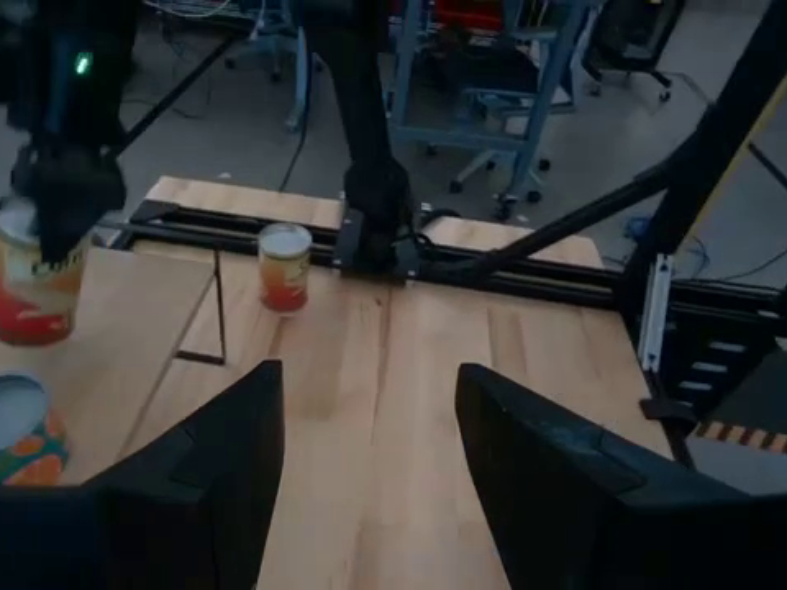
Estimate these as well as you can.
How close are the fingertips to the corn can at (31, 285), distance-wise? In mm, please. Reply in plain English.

About 349mm.

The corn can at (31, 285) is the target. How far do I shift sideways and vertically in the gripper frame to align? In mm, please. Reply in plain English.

The gripper should go 225mm to the left and 63mm down.

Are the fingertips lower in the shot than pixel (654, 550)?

No.

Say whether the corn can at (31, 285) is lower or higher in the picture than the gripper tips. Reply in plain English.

In the picture, the corn can at (31, 285) appears higher than the gripper tips.

